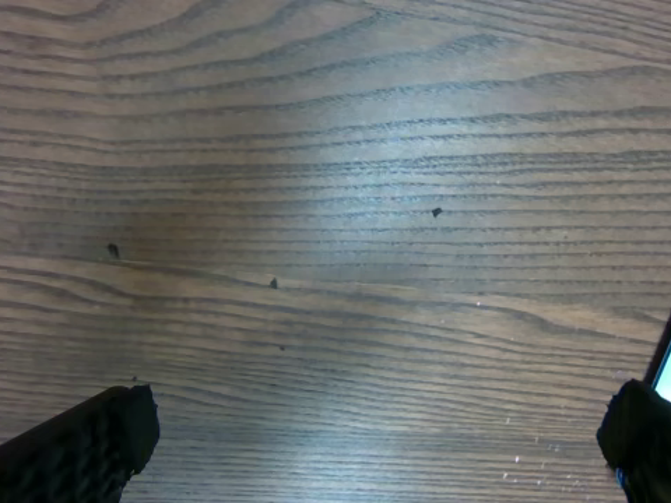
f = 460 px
What distance is the point at <28, 452> from the camera at? (Unit: mm) Answer: about 66 mm
Distance of the point at <108, 273> relative to the point at <512, 227>? (Unit: mm) Answer: about 182 mm
depth from camera for the point at <160, 479>
(Unit: mm) Answer: about 214 mm
If I'm looking through this camera, how far away is the point at <628, 267>? (Unit: mm) Answer: about 219 mm
Please report the distance between the lens and the point at <108, 273>. (Unit: mm) Answer: about 199 mm
Depth of the point at <225, 375> from the viewer? (Unit: mm) Answer: about 209 mm
From this vantage point, how far off is the point at <512, 227>? (Unit: mm) Answer: about 211 mm
